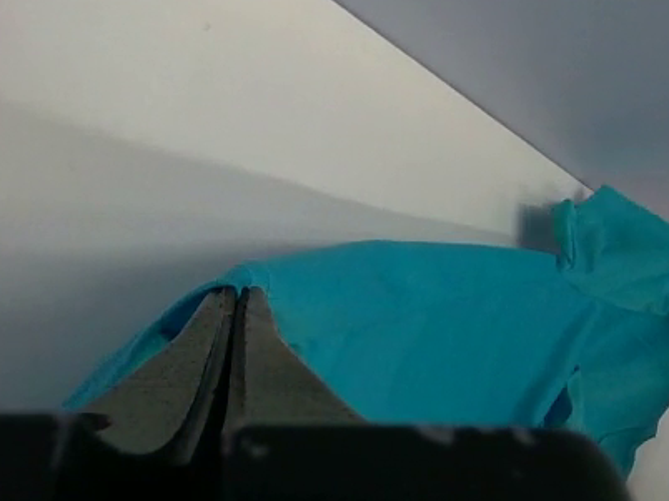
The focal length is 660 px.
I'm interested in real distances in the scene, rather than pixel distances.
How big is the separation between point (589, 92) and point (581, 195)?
6.94 inches

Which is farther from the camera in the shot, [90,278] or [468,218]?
[468,218]

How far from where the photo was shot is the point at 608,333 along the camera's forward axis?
18.12 inches

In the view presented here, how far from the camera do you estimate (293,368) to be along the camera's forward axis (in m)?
0.095

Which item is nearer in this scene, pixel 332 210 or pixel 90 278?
pixel 90 278

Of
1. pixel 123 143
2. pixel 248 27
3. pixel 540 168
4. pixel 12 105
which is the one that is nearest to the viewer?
pixel 12 105

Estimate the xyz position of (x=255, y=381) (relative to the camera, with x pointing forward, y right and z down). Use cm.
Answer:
(8.8, -1.1, 1.8)

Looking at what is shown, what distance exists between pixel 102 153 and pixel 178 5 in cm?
7.8

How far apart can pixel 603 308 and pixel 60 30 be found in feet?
1.247

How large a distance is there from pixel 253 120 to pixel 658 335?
0.344 metres

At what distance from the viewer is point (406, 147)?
39.3 centimetres

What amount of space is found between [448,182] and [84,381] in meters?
0.269

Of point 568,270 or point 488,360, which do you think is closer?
point 488,360

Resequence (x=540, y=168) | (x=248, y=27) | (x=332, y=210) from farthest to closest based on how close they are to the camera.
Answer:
(x=540, y=168), (x=332, y=210), (x=248, y=27)

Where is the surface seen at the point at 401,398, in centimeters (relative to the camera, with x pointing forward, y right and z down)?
(33.1, 3.2, 7.3)

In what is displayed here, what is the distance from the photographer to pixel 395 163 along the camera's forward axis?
1.258 ft

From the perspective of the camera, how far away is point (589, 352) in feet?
1.471

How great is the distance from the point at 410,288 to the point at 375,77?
0.129 meters

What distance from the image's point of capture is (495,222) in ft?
1.532

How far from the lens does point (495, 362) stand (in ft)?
1.236

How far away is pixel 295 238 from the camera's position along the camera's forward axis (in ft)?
1.047

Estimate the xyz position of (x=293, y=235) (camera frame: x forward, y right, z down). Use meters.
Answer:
(0.319, -0.020, -0.007)

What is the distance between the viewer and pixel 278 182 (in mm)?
313
